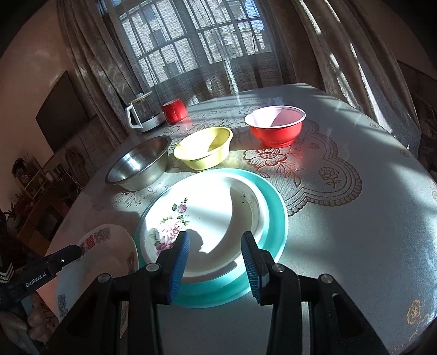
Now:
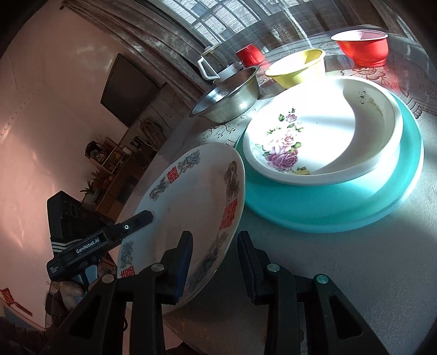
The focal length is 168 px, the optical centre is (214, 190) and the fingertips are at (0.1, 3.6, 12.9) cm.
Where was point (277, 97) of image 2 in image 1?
[176, 184]
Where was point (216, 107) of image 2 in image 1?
[126, 181]
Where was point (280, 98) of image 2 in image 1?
[177, 187]
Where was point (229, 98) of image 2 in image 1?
[138, 175]
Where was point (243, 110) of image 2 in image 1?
[150, 181]
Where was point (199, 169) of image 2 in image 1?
[110, 245]
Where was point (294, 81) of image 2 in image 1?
[196, 165]
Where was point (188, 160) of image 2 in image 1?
[101, 233]
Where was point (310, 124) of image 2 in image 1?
[194, 218]
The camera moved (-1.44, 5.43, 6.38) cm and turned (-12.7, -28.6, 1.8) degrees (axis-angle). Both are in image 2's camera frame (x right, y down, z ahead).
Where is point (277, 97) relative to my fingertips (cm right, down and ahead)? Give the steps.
Match in image 1: (176, 184)
Lens distortion: too large to triangulate
Depth ~ 16.3 cm
Right of the camera ~ 7.2 cm
Down from the camera ~ -10.7 cm
Offset = (right, down, depth) - fingertips = (7.2, -10.7, 16.3) - (0.1, 3.6, 12.9) = (7.1, -14.3, 3.4) cm
Is that point where the fingertips would close? no
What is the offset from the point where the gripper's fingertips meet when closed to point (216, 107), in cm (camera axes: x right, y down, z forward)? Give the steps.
Match in image 1: (126, 181)
Lens distortion: too large to triangulate
Depth ~ 25.0 cm
Right of the camera ~ 0.3 cm
Down from the camera ~ -13.6 cm
Offset = (right, down, depth) - fingertips = (0.3, -13.6, 25.0) - (0.1, 3.6, 12.9) = (0.2, -17.2, 12.1) cm
Is that point where the fingertips would close? no
